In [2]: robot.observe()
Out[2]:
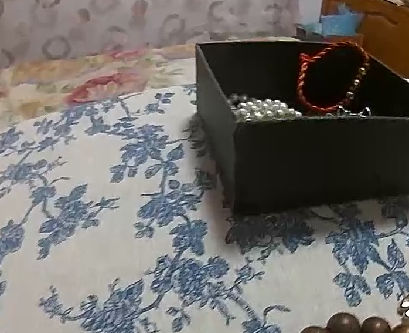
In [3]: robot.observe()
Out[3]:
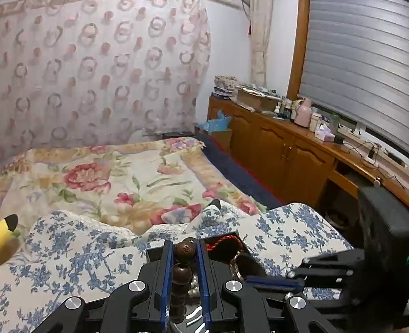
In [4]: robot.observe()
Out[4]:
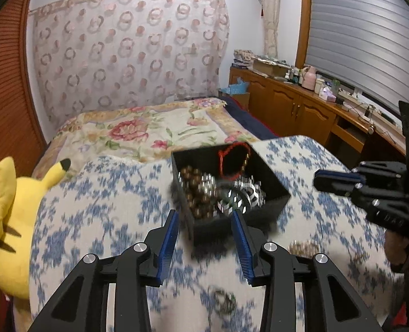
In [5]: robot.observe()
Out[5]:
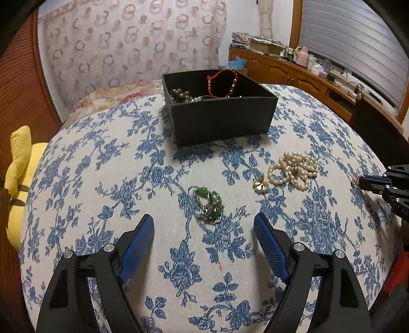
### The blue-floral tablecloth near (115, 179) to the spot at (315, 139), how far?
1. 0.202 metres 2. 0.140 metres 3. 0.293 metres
3

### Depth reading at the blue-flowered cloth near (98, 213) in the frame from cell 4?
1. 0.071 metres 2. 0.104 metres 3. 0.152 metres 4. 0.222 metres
4

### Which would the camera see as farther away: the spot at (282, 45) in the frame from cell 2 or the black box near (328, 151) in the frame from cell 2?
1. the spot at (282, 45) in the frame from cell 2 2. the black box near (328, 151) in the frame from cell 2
1

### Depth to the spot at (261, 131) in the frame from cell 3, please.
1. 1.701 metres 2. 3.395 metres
1

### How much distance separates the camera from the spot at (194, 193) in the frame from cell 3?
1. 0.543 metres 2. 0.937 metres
2

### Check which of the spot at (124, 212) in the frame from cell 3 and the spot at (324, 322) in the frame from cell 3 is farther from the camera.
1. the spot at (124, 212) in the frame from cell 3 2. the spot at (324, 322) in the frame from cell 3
1

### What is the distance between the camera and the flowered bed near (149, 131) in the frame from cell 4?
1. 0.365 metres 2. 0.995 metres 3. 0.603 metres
2

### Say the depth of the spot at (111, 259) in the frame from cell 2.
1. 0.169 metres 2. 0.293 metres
1

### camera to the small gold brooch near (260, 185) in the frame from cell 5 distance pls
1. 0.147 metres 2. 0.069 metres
1

